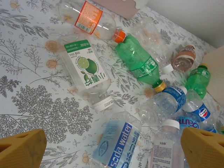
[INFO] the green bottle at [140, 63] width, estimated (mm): 60
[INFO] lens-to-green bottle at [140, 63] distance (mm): 323
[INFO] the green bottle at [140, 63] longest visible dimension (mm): 131
